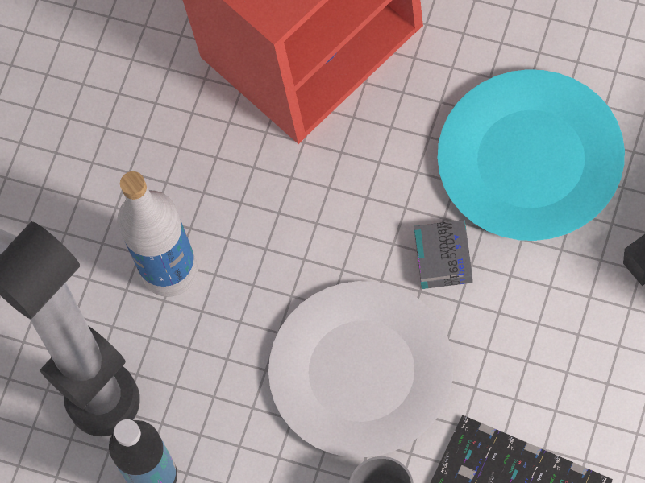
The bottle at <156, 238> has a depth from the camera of 287 cm.
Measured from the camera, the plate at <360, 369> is 299 cm away.
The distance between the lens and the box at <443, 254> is 301 cm.
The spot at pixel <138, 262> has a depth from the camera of 295 cm.
